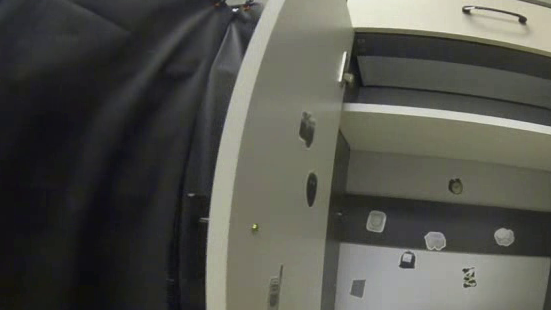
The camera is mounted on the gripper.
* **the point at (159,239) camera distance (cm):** 72
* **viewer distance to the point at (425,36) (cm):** 46
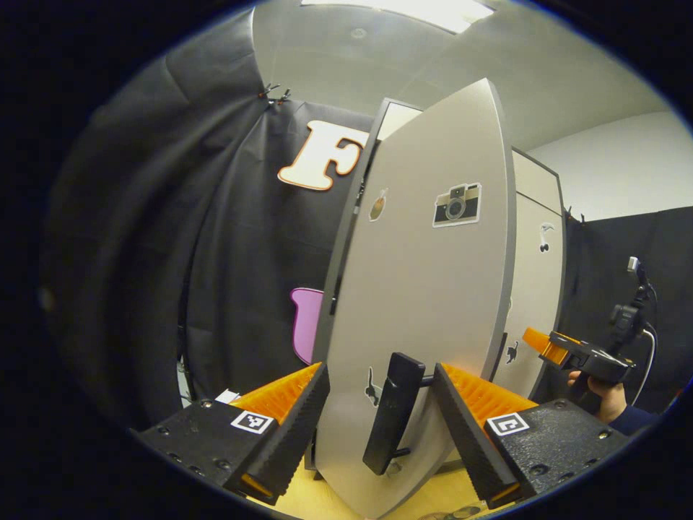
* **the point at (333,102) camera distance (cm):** 151
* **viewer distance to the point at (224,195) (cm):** 58
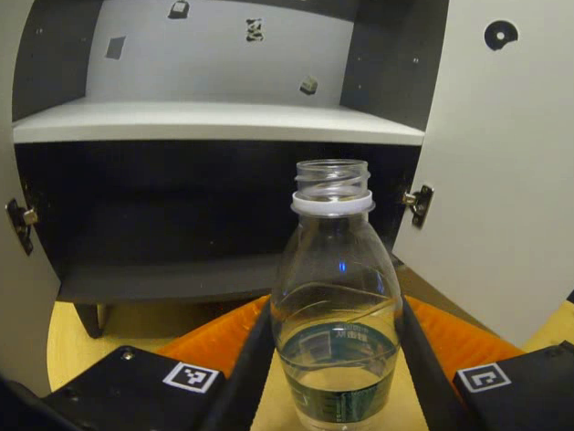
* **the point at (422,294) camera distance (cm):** 44
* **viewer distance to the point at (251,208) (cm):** 48
